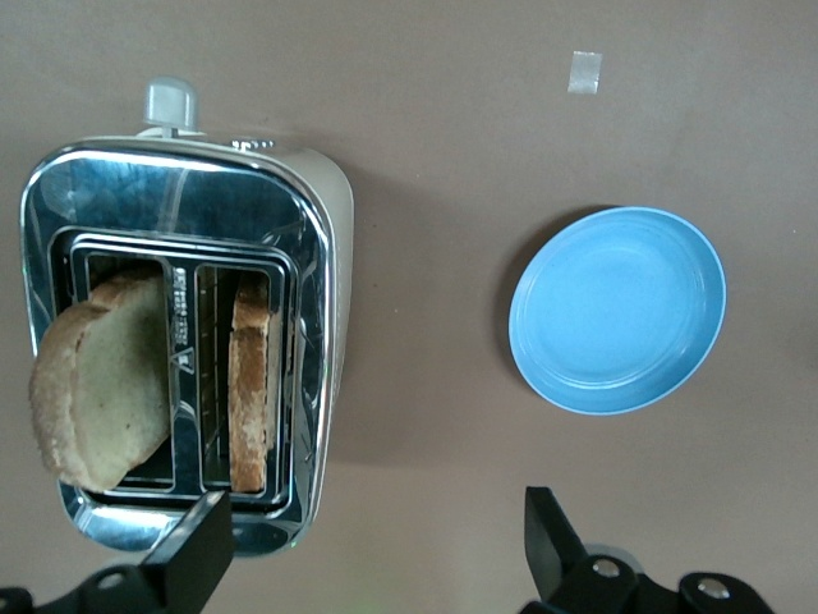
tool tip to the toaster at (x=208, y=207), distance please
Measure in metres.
0.156
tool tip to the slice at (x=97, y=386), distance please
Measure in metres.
0.158
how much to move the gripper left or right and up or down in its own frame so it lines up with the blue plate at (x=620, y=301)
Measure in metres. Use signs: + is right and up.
(0.202, 0.047)
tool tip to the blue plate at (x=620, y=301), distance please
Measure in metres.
0.363
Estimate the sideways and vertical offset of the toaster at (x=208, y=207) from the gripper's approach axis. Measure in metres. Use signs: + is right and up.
(-0.086, 0.105)
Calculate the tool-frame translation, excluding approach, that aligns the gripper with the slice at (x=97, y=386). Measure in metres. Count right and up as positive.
(-0.140, 0.021)
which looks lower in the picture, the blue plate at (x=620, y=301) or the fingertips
the fingertips
